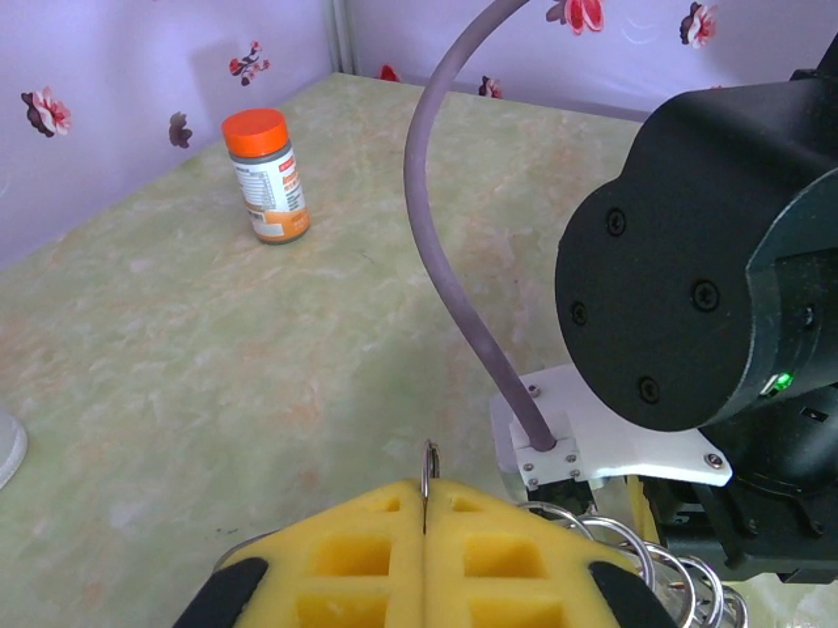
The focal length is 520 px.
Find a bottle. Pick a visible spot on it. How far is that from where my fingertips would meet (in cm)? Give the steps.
Where the fingertips would meet: pixel (425, 474), depth: about 9.5 cm
Bottle: pixel (257, 140), depth: about 40.9 cm
Ahead = object depth - fingertip depth = 40.9 - 9.5 = 31.4 cm
Right of the fingertips: about -13.0 cm
Down from the fingertips: about -16.8 cm
Distance = sqrt(ahead^2 + right^2 + down^2) = sqrt(31.4^2 + (-13.0)^2 + (-16.8)^2) = 37.9 cm
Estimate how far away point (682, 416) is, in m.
0.109
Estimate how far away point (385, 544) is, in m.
0.070
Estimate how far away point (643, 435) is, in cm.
18.1
